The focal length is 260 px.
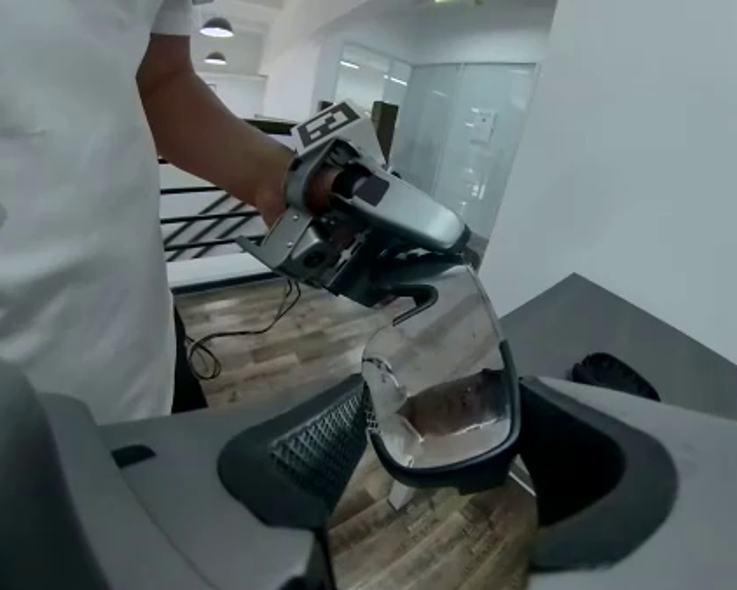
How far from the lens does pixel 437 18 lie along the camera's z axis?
2630 mm

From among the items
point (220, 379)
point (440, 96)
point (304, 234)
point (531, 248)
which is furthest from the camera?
point (440, 96)

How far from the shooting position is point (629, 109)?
0.44 meters

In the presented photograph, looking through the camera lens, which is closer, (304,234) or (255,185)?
(304,234)

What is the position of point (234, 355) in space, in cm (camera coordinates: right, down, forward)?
(-67.8, 31.3, 135.6)

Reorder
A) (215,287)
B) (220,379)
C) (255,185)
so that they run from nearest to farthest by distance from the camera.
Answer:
(255,185) < (220,379) < (215,287)

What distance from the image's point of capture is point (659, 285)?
1.756ft

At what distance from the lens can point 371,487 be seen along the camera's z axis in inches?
35.77

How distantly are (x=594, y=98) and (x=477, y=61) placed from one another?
121.58 inches

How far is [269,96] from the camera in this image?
4.28m

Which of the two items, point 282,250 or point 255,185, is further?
point 255,185

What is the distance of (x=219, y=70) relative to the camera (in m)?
4.04

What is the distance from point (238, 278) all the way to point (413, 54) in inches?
172.53

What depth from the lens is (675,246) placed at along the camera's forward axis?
0.46m

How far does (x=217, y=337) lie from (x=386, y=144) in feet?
5.53

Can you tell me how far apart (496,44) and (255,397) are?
4.11m

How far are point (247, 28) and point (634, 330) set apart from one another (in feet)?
22.83

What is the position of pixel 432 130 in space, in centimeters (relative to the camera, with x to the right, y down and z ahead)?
(89.7, -256.5, 352.4)

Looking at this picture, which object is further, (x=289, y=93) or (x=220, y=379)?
(x=289, y=93)

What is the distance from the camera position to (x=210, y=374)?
4.109 ft

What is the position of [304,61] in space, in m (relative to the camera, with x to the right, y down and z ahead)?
(-1.202, -3.440, 3.185)

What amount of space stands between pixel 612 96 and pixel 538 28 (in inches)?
105.97

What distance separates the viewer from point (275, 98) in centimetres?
405.5
